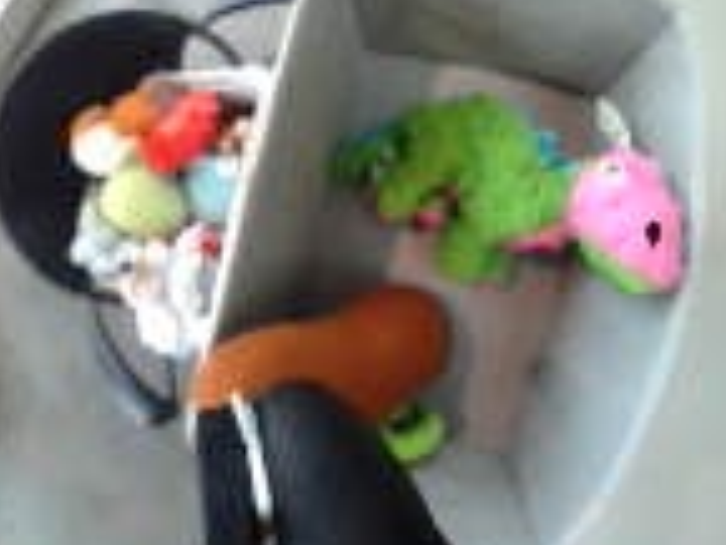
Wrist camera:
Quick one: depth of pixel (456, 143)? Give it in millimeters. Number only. 228
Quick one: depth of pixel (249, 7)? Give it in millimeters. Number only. 258
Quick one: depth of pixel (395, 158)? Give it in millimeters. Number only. 233
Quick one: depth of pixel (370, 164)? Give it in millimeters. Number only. 237
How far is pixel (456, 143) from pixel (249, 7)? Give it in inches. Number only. 7.6
